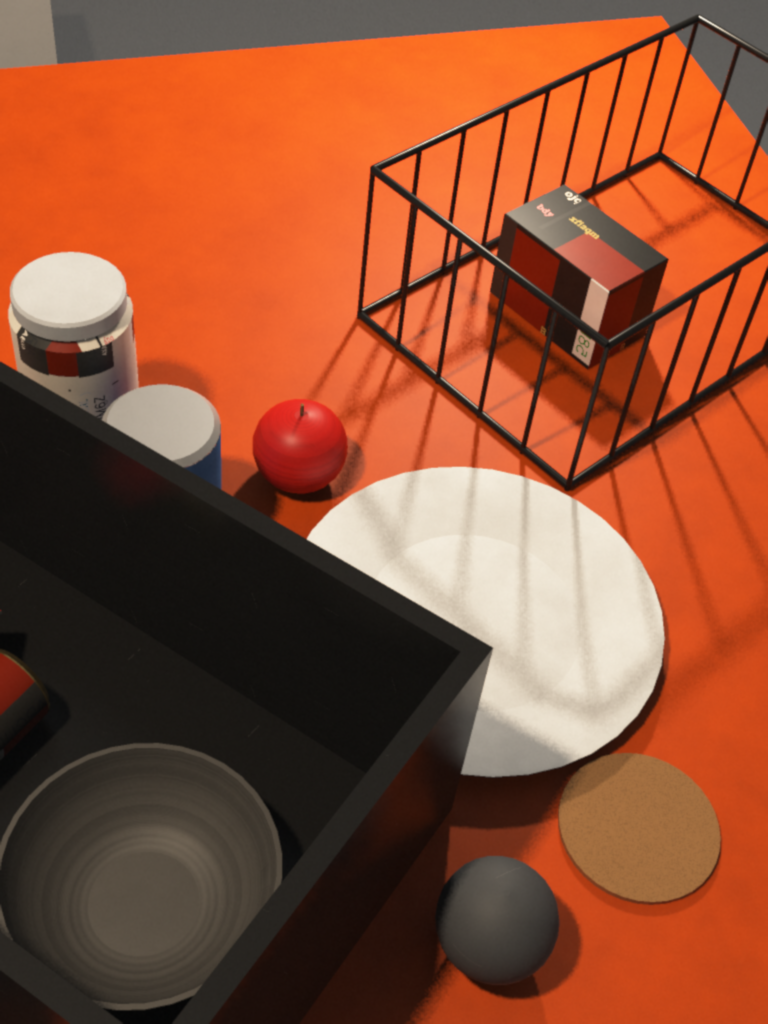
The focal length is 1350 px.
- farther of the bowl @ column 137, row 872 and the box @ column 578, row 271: The box.
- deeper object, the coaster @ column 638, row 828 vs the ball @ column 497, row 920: The coaster.
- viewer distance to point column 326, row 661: 29.8 in.
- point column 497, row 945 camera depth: 27.4 in.
